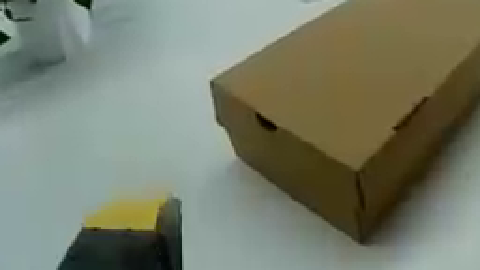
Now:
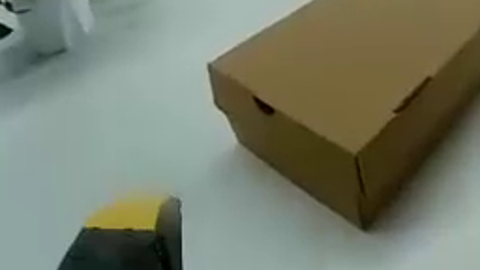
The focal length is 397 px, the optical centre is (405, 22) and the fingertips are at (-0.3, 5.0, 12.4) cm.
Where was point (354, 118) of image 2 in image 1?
[354, 136]
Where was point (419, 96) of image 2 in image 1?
[416, 115]
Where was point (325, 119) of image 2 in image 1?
[326, 135]
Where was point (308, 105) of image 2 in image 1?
[309, 123]
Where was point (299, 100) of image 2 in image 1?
[300, 117]
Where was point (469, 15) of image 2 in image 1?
[464, 36]
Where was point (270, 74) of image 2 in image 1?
[272, 91]
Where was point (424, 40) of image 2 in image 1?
[420, 60]
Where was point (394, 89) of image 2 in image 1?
[393, 108]
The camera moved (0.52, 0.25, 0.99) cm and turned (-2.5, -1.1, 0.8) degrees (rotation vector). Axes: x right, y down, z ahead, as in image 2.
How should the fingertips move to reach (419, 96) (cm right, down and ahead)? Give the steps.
Same point in image 1: (416, 115)
Lens distortion: small
Without the rotation = (416, 115) rotated by (2.5, 1.1, -0.8) degrees = (425, 97)
Shift in x = 425 - 419 = 6 px, too small to triangulate
Estimated depth ≈ 25.7 cm
Right of the camera = (x - centre x) × depth / focal length = (419 - 405) × 25.7 / 397 = 0.9 cm
Down from the camera = (y - centre y) × depth / focal length = (96 - 22) × 25.7 / 397 = 4.8 cm
From the fingertips = (right, down, depth) - fingertips = (0.9, 4.8, 25.7) - (-0.3, 5.0, 12.4) = (1.2, -0.2, 13.3) cm
Would the fingertips close on that exact spot? no
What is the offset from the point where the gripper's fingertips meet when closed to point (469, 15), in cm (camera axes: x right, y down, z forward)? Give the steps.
Same point in image 1: (464, 36)
Lens distortion: small
Without the rotation = (464, 36) rotated by (2.5, 1.1, -0.8) degrees = (472, 18)
Shift in x = 472 - 469 = 3 px, too small to triangulate
Estimated depth ≈ 33.4 cm
Right of the camera = (x - centre x) × depth / focal length = (469 - 405) × 33.4 / 397 = 5.4 cm
Down from the camera = (y - centre y) × depth / focal length = (15 - 22) × 33.4 / 397 = -0.6 cm
From the fingertips = (right, down, depth) - fingertips = (5.4, -0.6, 33.4) - (-0.3, 5.0, 12.4) = (5.7, -5.6, 21.0) cm
Would the fingertips close on that exact spot? no
